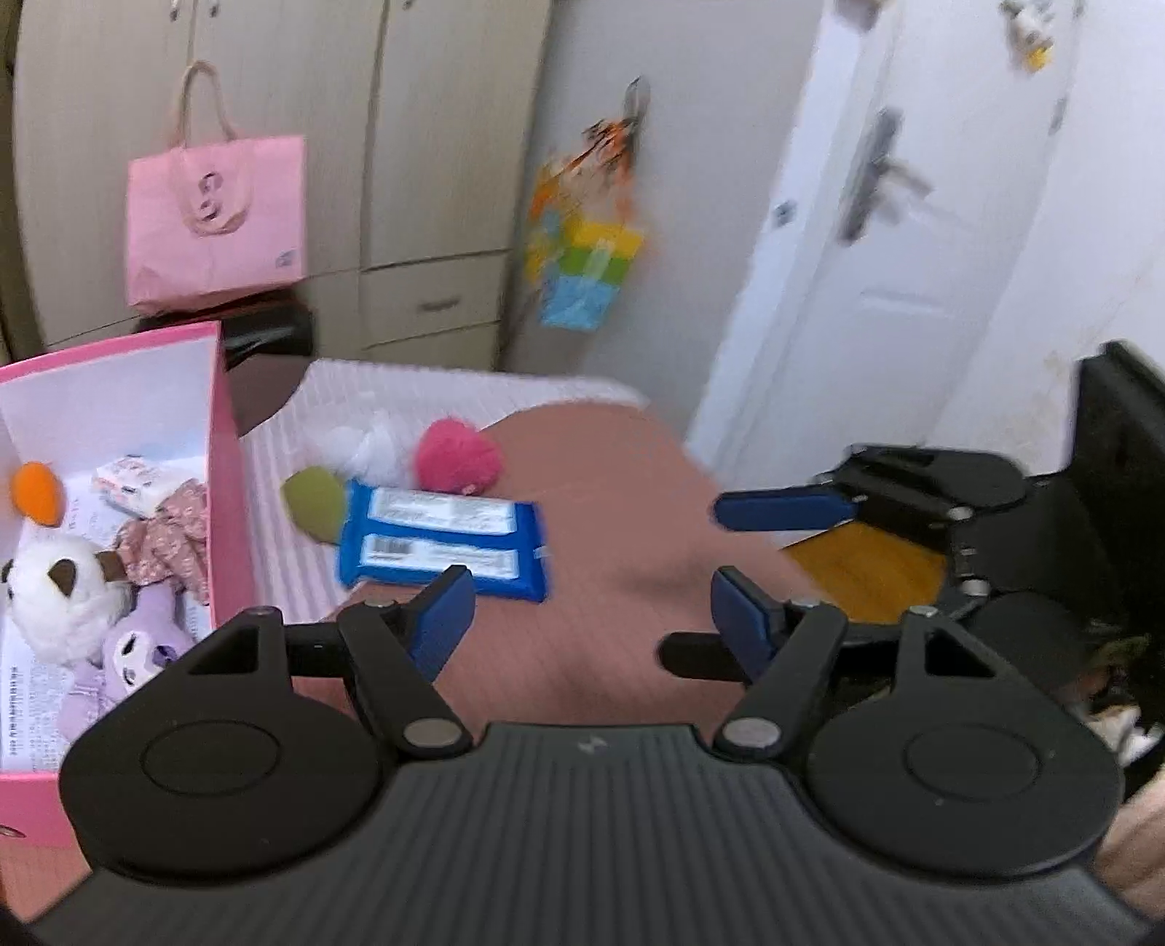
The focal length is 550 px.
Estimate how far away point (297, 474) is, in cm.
30.6
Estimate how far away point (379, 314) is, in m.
1.092
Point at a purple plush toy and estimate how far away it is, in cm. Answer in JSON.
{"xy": [139, 645], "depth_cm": 18.6}
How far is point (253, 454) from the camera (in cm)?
36.0
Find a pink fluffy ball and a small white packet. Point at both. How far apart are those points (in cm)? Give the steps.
Pink fluffy ball: pixel (456, 459), depth ~ 36.0 cm
Small white packet: pixel (128, 477), depth ~ 26.5 cm
Difference in the image plane ~ 21.6 cm
Depth difference = 36.0 - 26.5 = 9.5 cm
Total distance = sqrt(difference in the image plane**2 + depth difference**2) = sqrt(21.6**2 + 9.5**2) = 23.6 cm
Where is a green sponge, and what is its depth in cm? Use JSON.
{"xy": [314, 499], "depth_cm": 30.6}
